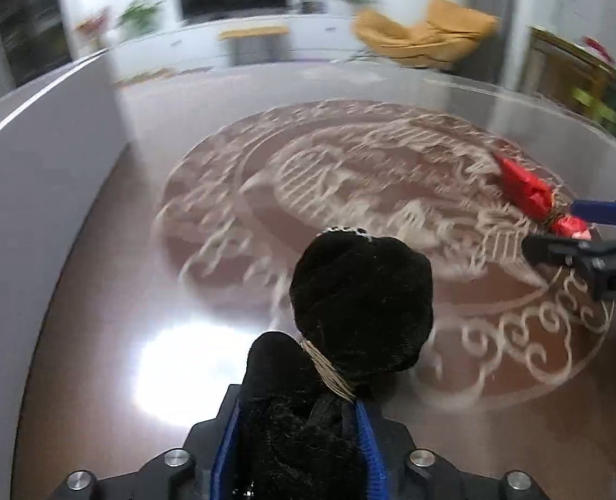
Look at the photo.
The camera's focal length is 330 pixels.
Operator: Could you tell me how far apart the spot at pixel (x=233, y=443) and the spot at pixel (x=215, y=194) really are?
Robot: 15.4 cm
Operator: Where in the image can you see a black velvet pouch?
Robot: (x=357, y=303)
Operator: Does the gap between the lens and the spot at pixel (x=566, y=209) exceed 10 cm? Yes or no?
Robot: Yes
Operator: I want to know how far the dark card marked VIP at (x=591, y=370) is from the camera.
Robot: This image doesn't seem to have a dark card marked VIP in it.
